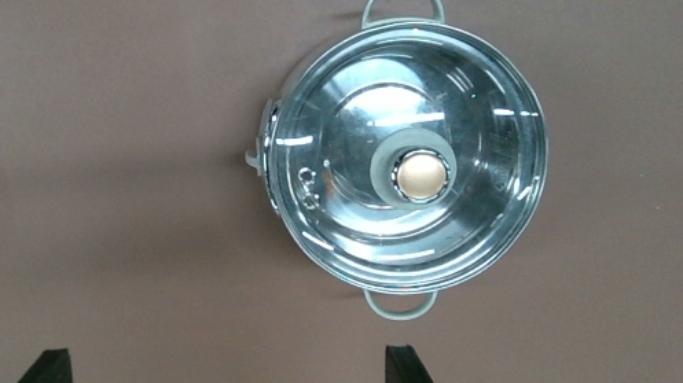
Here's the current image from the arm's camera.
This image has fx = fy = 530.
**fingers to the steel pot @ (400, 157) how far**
Close to 0.288 meters.

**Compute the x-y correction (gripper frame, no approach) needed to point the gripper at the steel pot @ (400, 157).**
You'd move 0.120 meters right and 0.034 meters up.

